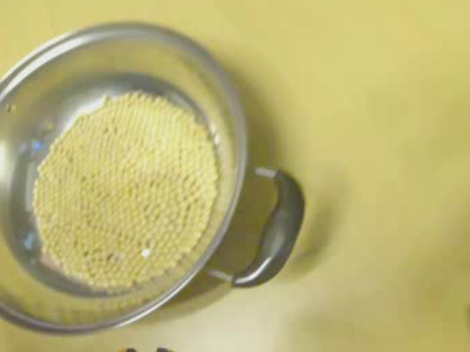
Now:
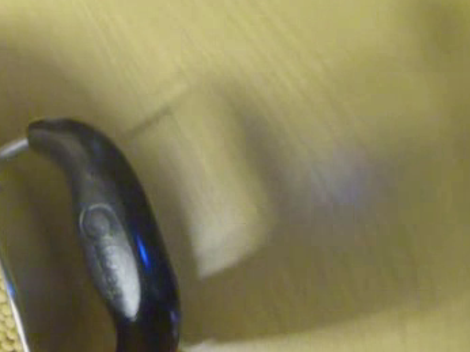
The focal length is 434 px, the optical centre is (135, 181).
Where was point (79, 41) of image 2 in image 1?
[238, 56]
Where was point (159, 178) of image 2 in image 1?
[279, 115]
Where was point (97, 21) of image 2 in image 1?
[248, 47]
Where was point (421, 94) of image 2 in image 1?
[400, 78]
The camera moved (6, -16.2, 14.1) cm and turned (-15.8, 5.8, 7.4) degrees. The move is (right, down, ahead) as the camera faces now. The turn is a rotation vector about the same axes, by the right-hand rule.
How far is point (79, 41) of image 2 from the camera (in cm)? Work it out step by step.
Same point in image 1: (238, 56)
Lens distortion: too large to triangulate
Depth by eye ≈ 18.6 cm
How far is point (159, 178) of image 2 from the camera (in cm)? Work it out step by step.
Same point in image 1: (279, 115)
Lens distortion: too large to triangulate
Depth by eye ≈ 17.2 cm
